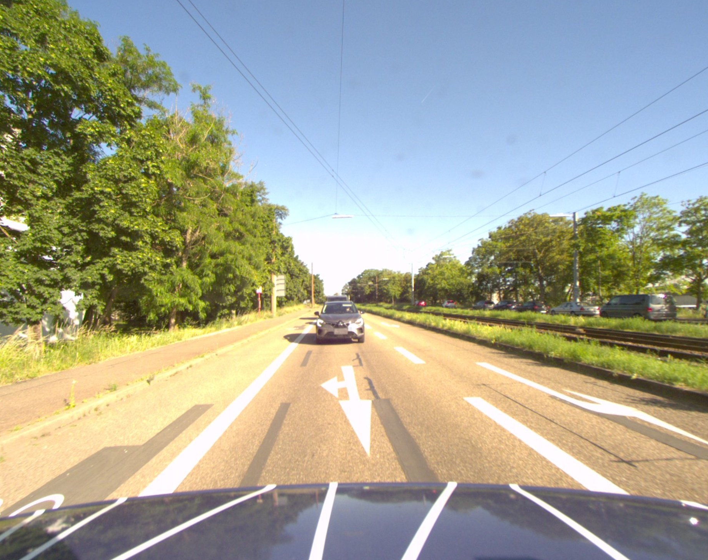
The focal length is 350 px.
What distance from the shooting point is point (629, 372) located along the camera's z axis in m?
6.64

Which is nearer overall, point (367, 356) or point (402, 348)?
point (367, 356)

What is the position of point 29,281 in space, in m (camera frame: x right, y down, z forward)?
(-10.47, 0.07, 10.73)

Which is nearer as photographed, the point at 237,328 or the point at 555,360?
the point at 555,360

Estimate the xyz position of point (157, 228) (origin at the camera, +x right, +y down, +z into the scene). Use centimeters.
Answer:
(-755, -192, 1319)

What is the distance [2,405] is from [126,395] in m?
1.88

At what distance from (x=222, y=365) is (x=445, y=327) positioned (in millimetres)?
10793

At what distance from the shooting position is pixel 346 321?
41.9ft

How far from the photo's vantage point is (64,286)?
10.9m

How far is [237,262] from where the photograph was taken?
55.4ft

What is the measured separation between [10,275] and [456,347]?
45.8 feet

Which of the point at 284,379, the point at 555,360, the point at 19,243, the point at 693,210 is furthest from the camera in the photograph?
the point at 693,210

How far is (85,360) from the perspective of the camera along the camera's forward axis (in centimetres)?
840

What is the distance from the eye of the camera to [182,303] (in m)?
16.4

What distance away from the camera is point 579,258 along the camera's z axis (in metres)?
40.6

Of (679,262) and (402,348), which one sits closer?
(402,348)

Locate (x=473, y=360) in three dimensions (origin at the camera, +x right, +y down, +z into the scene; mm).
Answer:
(3221, 2211, 9640)

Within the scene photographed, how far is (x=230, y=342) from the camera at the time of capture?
14.1m

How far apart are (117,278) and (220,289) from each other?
7.52 metres

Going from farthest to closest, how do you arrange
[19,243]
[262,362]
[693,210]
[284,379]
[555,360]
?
[693,210] → [19,243] → [262,362] → [555,360] → [284,379]

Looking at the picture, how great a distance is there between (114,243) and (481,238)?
52783 mm

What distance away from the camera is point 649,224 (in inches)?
1576

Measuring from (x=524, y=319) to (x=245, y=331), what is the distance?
18.6 meters
